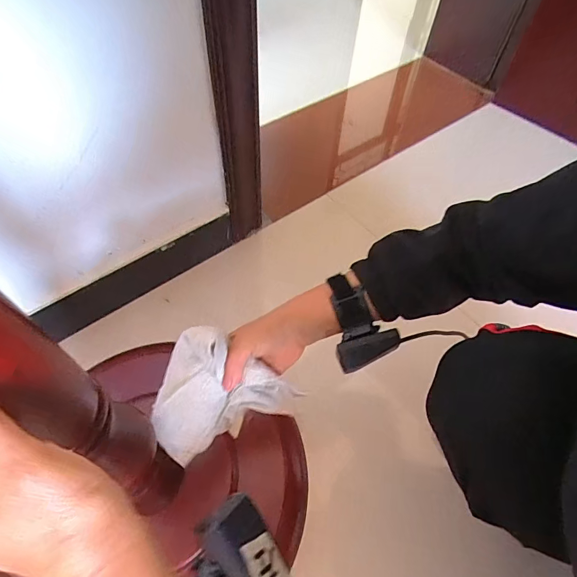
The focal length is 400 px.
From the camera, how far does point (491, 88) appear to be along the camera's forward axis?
1.195 m

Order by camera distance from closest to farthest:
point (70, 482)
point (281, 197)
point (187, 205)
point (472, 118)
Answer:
1. point (70, 482)
2. point (187, 205)
3. point (472, 118)
4. point (281, 197)

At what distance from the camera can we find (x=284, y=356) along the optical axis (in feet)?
1.493

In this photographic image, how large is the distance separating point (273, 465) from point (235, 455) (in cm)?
6.7

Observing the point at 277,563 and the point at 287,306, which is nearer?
the point at 277,563

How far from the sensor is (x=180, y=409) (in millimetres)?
433

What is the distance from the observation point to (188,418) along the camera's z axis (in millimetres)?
437

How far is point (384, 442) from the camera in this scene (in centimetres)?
72.9

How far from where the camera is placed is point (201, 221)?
73.2 cm

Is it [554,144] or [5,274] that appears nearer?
[5,274]

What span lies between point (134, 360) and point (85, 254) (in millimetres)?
184

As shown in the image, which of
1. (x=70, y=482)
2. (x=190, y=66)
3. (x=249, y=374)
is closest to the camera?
(x=70, y=482)

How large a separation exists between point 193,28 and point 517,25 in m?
0.920

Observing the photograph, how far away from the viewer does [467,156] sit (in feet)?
3.626

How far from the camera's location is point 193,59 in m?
0.525

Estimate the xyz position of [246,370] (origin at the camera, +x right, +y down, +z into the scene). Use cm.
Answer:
(-4.5, 8.7, 43.0)

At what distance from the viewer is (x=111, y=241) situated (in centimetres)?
63.1

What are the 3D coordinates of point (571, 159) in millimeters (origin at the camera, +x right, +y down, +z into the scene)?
(842, -386, 1179)

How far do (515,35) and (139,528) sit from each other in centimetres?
130.0

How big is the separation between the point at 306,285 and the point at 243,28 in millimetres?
537

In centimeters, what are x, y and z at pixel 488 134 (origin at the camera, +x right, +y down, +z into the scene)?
(54.5, -42.1, 108.0)

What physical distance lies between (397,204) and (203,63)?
2.492 feet

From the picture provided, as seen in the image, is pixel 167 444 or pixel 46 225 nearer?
pixel 167 444
